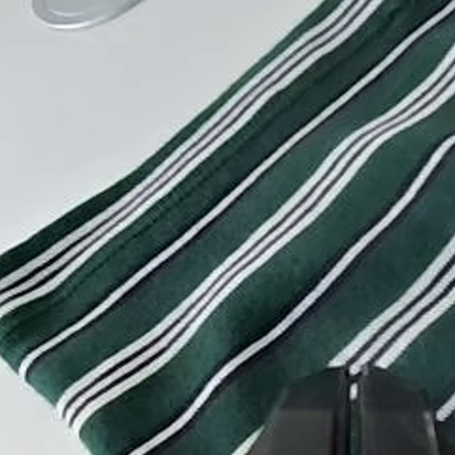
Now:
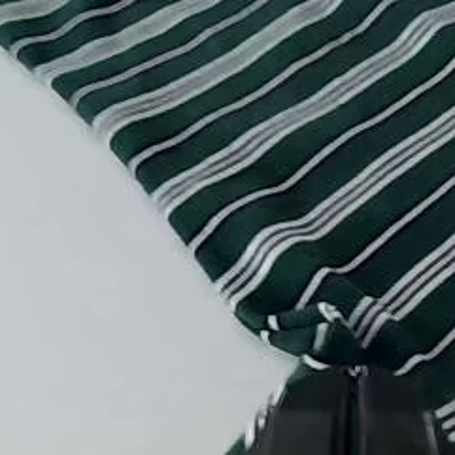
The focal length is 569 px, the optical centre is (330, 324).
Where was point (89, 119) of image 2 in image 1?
out of view
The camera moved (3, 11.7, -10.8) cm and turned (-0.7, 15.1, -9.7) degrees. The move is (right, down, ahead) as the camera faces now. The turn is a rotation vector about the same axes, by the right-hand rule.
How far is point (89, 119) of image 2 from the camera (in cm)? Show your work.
Same point in image 1: out of view, so can't triangulate
Estimated depth: about 21.0 cm
